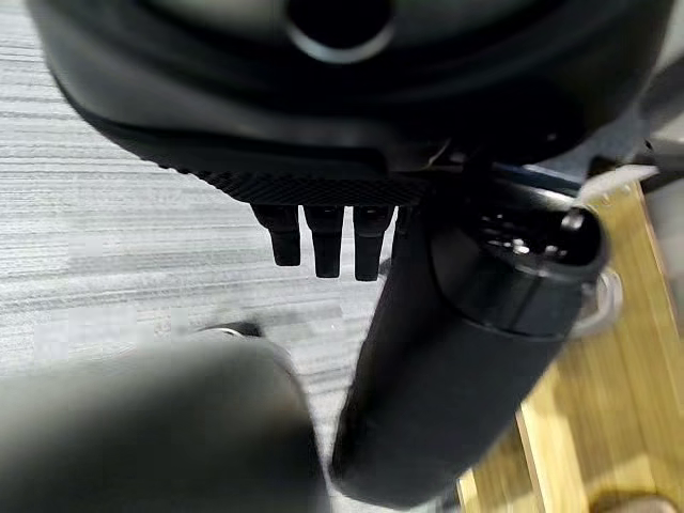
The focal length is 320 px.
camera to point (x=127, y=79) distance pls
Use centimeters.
roughly 4.6 centimeters
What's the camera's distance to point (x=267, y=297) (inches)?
roughly 22.5 inches
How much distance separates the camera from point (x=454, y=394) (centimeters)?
roughly 6.1 centimeters
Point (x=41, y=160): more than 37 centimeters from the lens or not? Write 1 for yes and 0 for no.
1
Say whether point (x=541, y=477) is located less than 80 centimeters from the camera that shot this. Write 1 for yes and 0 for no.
1
